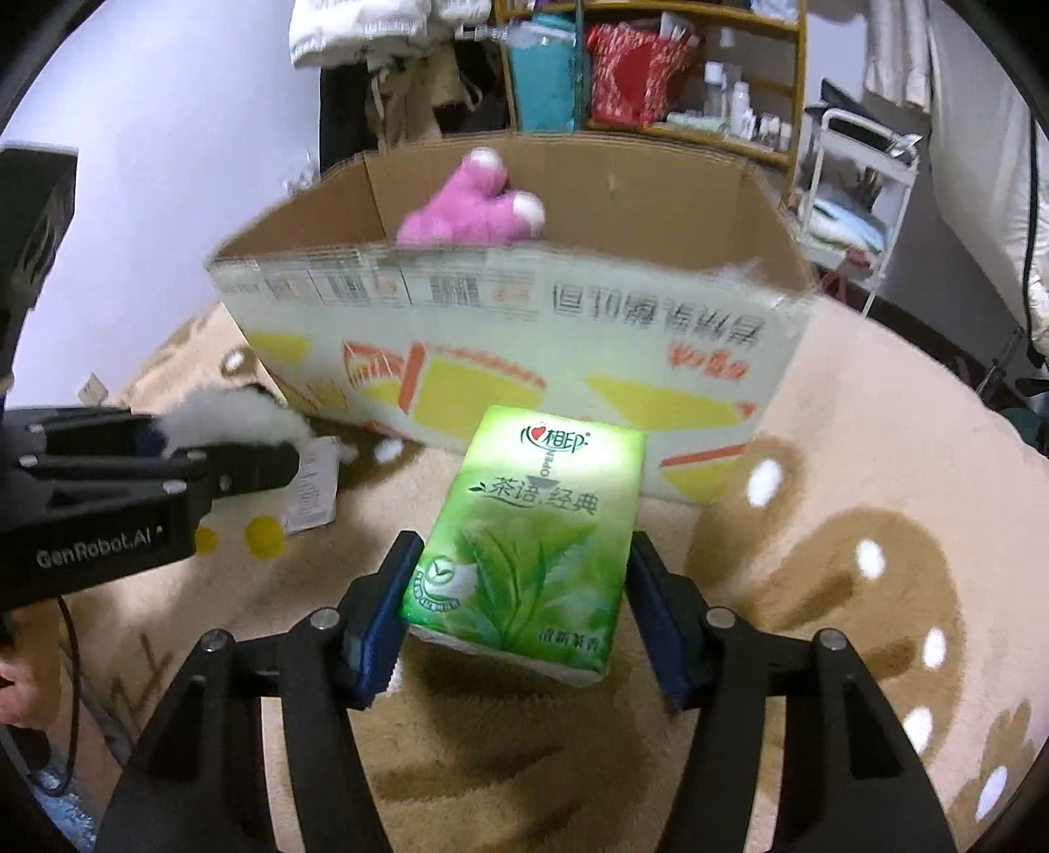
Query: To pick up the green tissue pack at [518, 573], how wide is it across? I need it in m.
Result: ~0.052 metres
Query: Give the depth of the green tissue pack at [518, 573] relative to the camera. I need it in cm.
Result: ~9.9 centimetres
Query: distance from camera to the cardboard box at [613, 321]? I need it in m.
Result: ~0.104 metres
